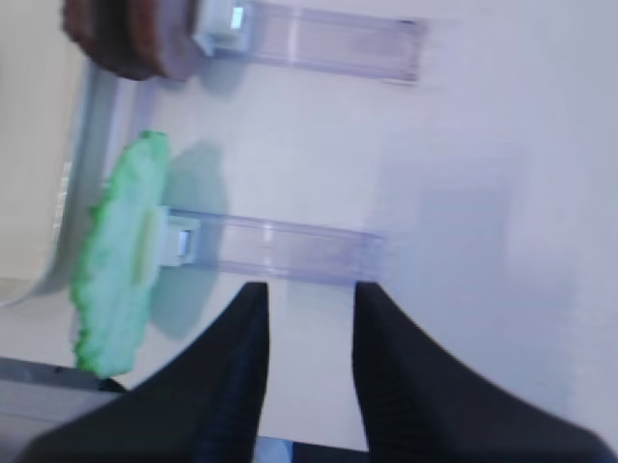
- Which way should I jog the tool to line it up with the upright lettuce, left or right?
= left
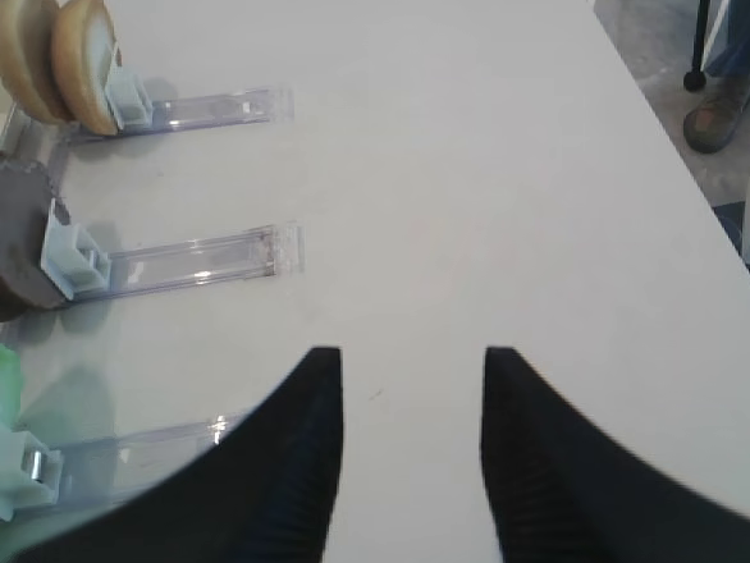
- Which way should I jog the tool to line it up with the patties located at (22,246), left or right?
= left
